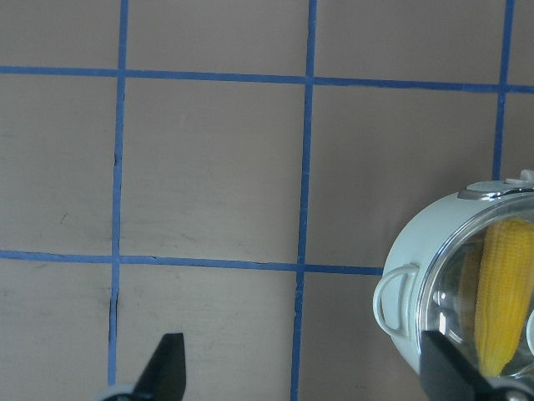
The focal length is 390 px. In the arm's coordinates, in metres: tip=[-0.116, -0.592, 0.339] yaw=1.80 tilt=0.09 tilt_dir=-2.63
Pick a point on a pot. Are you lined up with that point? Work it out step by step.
Pot: pixel (418, 250)
Where the gripper would land: (285, 241)
Error right in the picture ≈ 0.135 m
Error up in the picture ≈ 0.001 m
Picture right, in the arm's axes = (cos(yaw), sin(yaw)) = (cos(1.80), sin(1.80)) = (-0.227, 0.974)
Picture up, in the arm's axes = (-sin(yaw), cos(yaw)) = (-0.974, -0.227)
Move = error right * picture right + error up * picture up = 0.135 * (-0.227, 0.974) + 0.001 * (-0.974, -0.227) = (-0.032, 0.131) m
Goal = tip + move = (-0.116, -0.592) + (-0.032, 0.131) = (-0.148, -0.461) m
Distance to move = sqrt((-0.032)^2 + 0.131^2) = 0.135 m
Lined up (within 0.02 m)? 0.135 >= 0.02, so no
